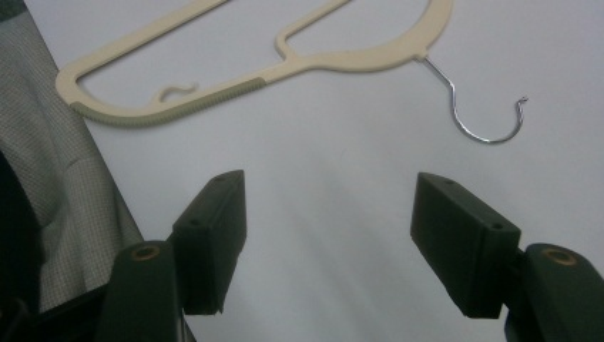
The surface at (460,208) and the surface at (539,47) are 218 mm apart.
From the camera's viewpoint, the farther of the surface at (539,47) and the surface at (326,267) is the surface at (539,47).
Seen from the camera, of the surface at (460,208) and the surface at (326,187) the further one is the surface at (326,187).
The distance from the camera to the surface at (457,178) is 191 mm.
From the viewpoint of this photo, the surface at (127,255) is 65 mm away.
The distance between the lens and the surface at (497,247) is 69 mm.
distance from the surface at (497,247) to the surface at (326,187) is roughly 121 mm
